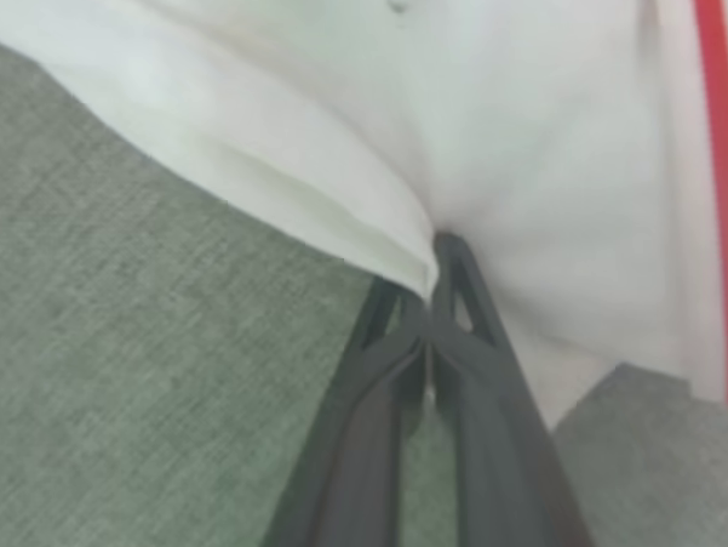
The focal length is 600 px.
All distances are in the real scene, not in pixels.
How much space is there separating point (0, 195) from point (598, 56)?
0.329ft

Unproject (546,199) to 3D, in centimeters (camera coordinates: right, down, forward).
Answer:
(2.9, -1.1, 8.9)

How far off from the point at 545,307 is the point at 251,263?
48mm

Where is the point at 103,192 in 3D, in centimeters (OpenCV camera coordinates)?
(-4.2, -1.4, 10.3)

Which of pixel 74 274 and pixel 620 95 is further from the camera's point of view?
pixel 74 274

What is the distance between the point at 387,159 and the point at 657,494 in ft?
0.233

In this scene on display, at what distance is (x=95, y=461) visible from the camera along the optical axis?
0.110 meters

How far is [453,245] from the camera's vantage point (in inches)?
3.54

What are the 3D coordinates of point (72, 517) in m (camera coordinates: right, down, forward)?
(-0.049, 0.041, 0.113)

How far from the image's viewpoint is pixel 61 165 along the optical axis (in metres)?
0.104

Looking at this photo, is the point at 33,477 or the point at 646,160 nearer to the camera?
the point at 646,160

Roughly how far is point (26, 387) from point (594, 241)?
97 millimetres

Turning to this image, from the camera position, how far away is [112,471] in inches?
4.32

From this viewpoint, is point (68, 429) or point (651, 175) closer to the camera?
point (651, 175)

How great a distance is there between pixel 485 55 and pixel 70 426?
0.302 feet

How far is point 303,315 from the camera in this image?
10.0cm

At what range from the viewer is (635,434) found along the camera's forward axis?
0.310 ft

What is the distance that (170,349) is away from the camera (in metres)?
0.105

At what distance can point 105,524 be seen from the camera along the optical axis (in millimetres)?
112

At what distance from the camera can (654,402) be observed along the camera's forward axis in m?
0.093

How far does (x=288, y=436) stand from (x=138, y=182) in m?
0.048
